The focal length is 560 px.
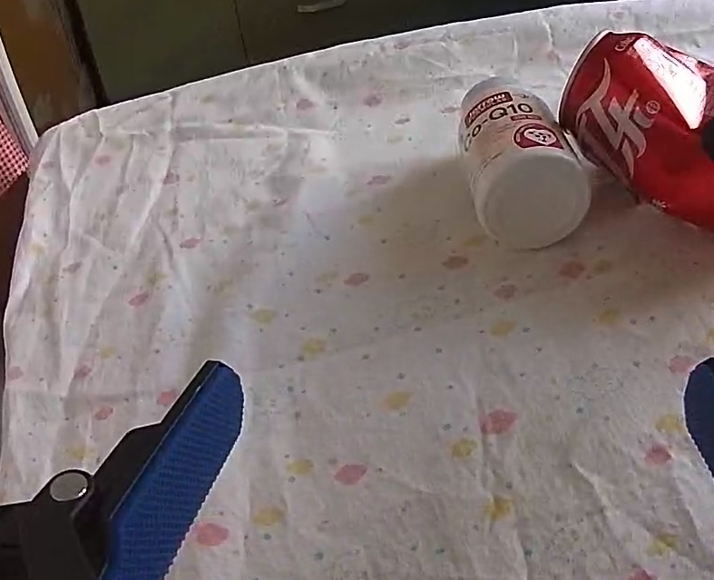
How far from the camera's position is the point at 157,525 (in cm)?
8.2

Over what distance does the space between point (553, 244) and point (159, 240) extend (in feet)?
0.600

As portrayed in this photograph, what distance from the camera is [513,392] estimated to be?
0.586ft

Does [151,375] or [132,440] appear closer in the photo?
[132,440]

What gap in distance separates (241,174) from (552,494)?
0.216 m

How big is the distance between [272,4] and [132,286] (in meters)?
1.276

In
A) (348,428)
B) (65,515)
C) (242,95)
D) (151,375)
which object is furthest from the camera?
(242,95)

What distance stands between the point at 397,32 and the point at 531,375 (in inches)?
57.80

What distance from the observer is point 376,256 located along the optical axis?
0.764 ft

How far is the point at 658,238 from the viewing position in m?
0.212

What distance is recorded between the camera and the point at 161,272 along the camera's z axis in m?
0.245

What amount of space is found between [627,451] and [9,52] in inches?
38.49

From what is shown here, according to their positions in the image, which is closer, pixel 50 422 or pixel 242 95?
pixel 50 422

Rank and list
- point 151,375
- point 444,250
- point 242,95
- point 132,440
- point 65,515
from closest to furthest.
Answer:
point 65,515 → point 132,440 → point 151,375 → point 444,250 → point 242,95

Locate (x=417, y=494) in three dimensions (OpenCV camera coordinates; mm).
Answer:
(16, 62, 161)

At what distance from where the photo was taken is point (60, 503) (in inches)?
2.83

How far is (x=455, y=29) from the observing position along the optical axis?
13.02 inches

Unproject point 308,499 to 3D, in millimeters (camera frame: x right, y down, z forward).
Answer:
(-17, 65, 165)

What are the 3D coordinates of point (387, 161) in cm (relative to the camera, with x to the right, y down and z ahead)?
(1.5, -6.5, 27.7)

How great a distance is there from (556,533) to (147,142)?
285mm

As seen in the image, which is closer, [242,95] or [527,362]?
[527,362]

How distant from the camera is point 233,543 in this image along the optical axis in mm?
157

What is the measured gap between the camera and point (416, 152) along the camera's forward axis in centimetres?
28.0
